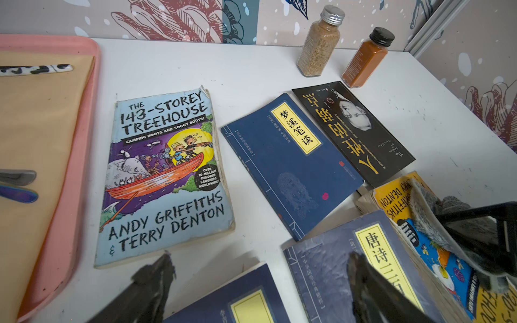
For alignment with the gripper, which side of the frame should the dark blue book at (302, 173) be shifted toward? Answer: left
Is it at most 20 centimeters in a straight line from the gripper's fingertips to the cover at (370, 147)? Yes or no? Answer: no
